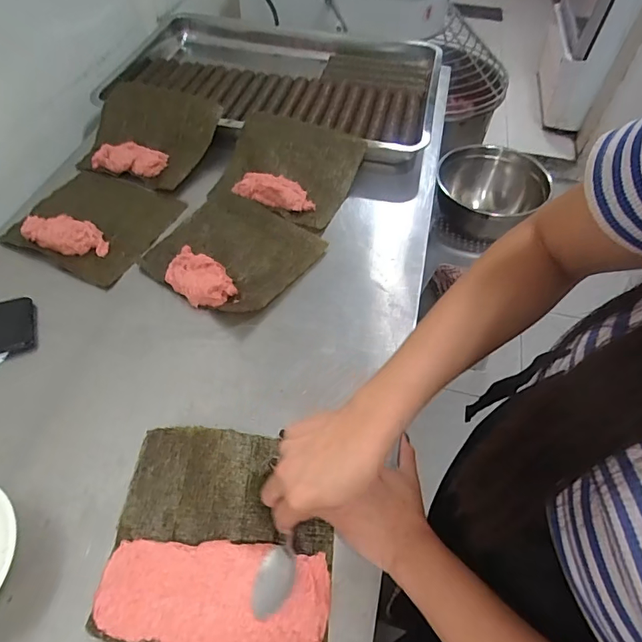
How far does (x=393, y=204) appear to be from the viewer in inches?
27.47

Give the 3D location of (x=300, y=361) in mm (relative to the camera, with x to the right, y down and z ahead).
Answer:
(-25, 47, 530)

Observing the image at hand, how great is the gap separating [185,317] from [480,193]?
923 mm

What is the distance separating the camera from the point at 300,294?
58.3cm

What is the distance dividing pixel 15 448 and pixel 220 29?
937mm

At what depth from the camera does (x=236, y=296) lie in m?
0.579

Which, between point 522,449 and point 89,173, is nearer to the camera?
point 522,449

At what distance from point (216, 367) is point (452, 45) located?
1.167 meters

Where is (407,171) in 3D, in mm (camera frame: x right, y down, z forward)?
(142, -247, 749)

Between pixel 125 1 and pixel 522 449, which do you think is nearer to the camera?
pixel 522 449

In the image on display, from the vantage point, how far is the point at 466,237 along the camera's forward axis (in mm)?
1178

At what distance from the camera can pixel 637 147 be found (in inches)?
9.62

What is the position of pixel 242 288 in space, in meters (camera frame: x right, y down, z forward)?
(-0.103, -0.043, 0.586)

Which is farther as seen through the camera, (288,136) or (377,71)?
(377,71)

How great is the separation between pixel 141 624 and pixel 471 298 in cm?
37.5

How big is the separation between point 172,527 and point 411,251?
17.84 inches

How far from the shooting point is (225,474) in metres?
0.436

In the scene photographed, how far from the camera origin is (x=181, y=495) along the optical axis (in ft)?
1.425

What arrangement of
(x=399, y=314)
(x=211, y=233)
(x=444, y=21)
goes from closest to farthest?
(x=399, y=314), (x=211, y=233), (x=444, y=21)

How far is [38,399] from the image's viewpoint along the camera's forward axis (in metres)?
0.488

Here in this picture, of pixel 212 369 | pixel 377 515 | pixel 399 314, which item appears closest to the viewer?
pixel 377 515

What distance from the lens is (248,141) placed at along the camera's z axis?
69.7cm

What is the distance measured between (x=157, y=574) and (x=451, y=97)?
1.207m
